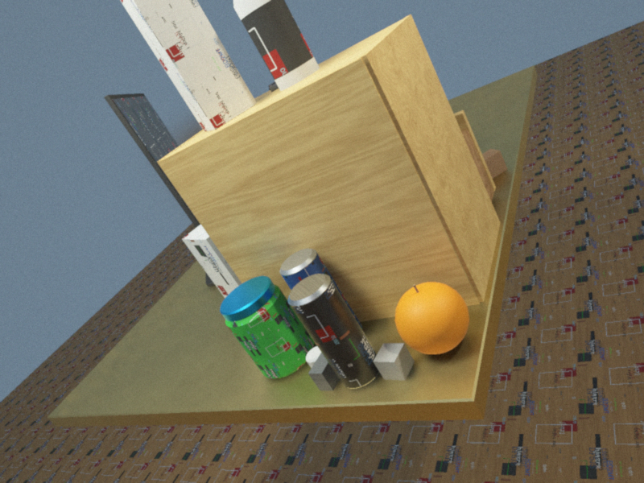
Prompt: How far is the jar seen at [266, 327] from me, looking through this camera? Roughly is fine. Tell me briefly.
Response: About 62 cm from the camera.

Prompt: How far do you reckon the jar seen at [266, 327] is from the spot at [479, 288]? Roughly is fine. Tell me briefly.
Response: They're about 26 cm apart.

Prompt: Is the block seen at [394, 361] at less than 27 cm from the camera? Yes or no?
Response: no

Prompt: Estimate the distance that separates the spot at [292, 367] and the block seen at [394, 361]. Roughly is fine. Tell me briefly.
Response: About 17 cm.

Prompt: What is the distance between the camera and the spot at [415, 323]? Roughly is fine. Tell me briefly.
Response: Estimated at 51 cm.

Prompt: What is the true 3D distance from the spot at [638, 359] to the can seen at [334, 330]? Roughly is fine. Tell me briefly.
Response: Straight line: 140 cm.

